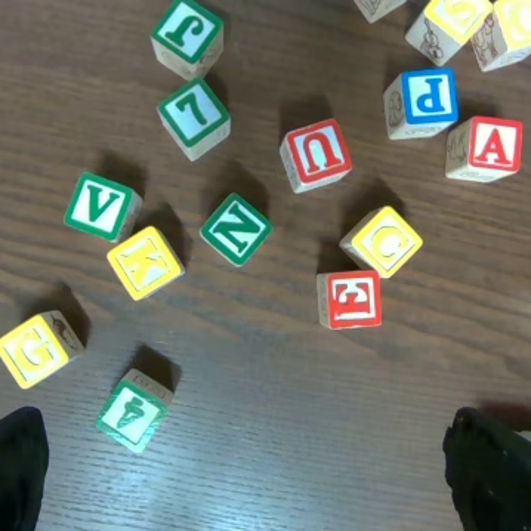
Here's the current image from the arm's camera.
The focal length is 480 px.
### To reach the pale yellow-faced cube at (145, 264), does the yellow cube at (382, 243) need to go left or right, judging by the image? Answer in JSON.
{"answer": "left"}

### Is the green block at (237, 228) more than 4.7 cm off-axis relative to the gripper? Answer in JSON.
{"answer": false}

